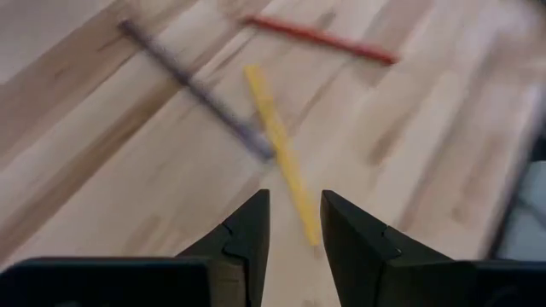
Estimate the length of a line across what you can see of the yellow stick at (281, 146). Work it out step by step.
Real size ≈ 16.5 cm
Edge pixels: (250, 66), (318, 242)
Size in the image = √((318 - 250)² + (242 - 66)²) = 189 px
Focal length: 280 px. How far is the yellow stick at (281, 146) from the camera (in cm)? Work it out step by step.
Distance from the camera = focal length × real size / size in the image = 280 × 16.5 / 189 = 24.4 cm
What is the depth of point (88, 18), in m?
0.218
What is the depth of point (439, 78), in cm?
30.7
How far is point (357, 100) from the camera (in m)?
0.271
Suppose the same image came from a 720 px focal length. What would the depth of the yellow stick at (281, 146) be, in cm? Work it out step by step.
Distance from the camera = focal length × real size / size in the image = 720 × 16.5 / 189 = 62.9 cm
